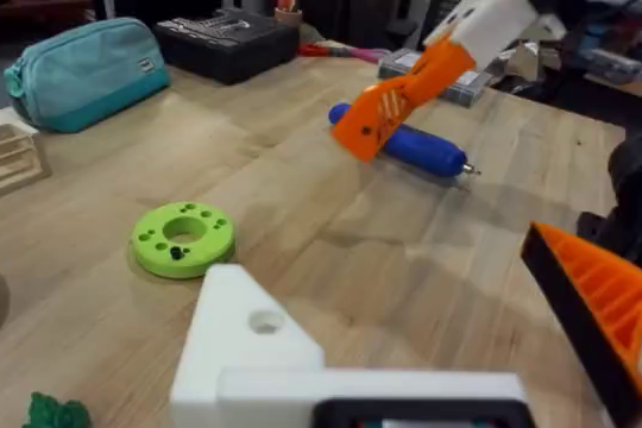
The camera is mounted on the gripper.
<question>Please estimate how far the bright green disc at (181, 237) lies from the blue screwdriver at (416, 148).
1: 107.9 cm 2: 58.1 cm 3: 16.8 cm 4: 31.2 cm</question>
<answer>4: 31.2 cm</answer>
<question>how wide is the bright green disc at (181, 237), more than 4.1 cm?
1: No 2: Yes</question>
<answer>2: Yes</answer>
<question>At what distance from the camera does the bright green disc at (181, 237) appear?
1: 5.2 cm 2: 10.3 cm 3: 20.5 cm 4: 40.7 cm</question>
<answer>4: 40.7 cm</answer>
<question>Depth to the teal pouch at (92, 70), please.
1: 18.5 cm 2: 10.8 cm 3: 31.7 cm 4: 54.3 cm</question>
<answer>4: 54.3 cm</answer>
